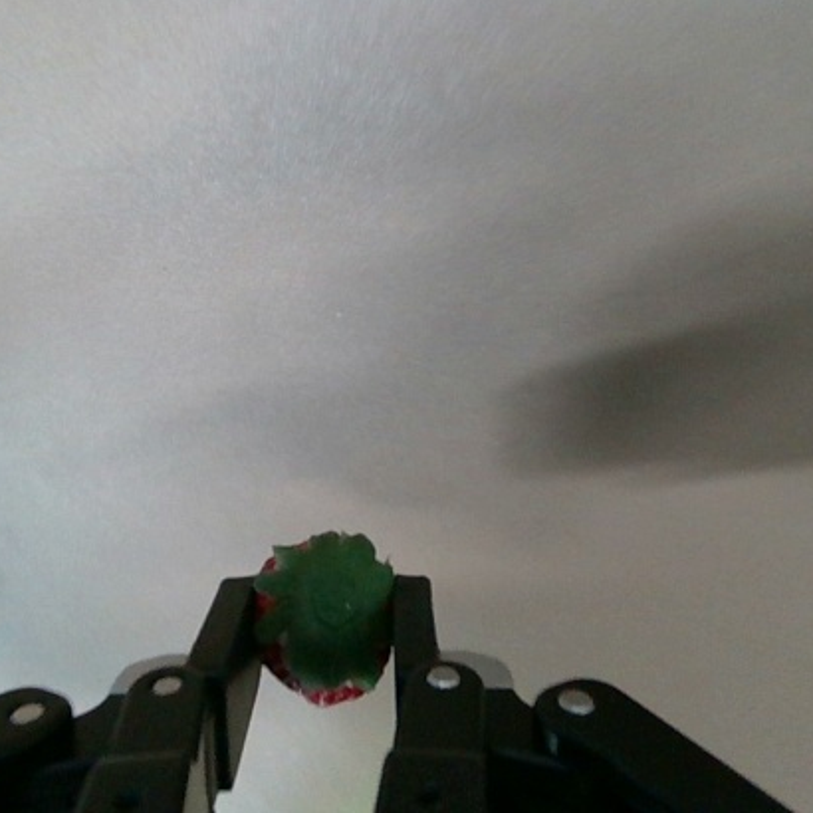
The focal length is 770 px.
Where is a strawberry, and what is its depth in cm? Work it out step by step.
Pixel: (324, 593)
Opposite edges: (323, 534), (323, 704)
Span in pixels = 704 − 534 = 170 px
Actual span ≈ 3.2 cm
Depth = focal length × actual span ÷ span in pixels = 770 × 3.2 ÷ 170 = 14.5 cm
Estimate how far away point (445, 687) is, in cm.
11.4
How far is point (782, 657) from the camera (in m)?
0.201
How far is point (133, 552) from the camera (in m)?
0.321
